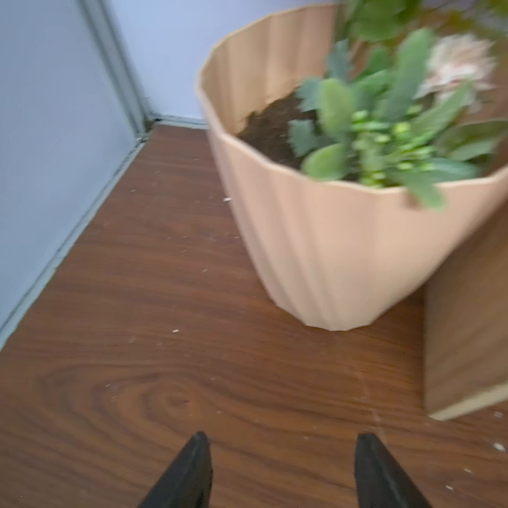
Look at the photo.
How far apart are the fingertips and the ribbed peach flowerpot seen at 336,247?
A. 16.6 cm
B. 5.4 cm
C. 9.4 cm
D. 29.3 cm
C

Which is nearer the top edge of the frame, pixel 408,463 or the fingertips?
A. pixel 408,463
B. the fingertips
B

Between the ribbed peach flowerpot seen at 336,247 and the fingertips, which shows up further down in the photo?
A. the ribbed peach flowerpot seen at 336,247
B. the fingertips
B

